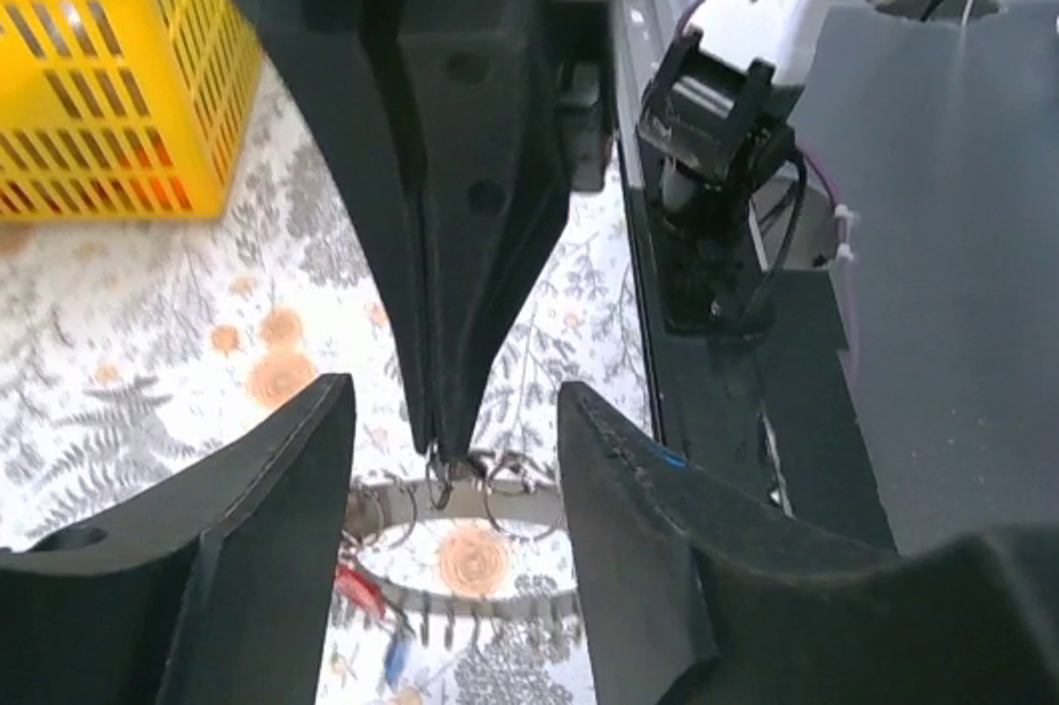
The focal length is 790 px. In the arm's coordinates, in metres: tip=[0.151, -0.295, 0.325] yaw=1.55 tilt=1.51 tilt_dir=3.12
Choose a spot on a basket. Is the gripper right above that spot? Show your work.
Basket: at (46, 82)
Where the gripper would land: (485, 696)
Offset right in the image ≈ -0.254 m
Offset up in the image ≈ 0.303 m
Image right, in the arm's axes = (cos(yaw), sin(yaw)) = (cos(1.55), sin(1.55)) = (0.021, 1.000)
Image up, in the arm's axes = (-sin(yaw), cos(yaw)) = (-1.000, 0.021)
Move = offset right × image right + offset up × image up = -0.254 × (0.021, 1.000) + 0.303 × (-1.000, 0.021) = (-0.308, -0.248) m
Goal = tip + move = (0.151, -0.295) + (-0.308, -0.248) = (-0.157, -0.543) m
Length of the move = √((-0.308)² + (-0.248)²) = 0.395 m
Lined up (within 0.02 m)? 0.395 ≥ 0.02, so no
